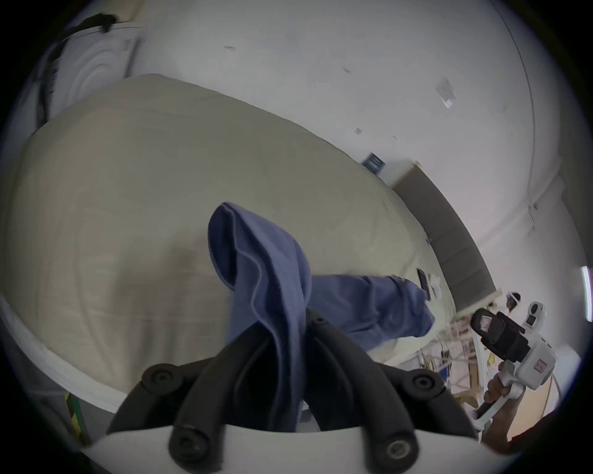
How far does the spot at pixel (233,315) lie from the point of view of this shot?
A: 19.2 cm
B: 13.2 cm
A: 19.2 cm
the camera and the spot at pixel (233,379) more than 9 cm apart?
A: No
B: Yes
A: No
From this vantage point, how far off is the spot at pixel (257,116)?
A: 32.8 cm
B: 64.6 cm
B: 64.6 cm
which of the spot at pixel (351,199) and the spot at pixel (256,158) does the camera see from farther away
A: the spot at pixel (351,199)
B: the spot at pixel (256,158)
A: the spot at pixel (351,199)
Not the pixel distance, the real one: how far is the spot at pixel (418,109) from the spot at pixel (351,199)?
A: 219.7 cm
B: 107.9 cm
B: 107.9 cm
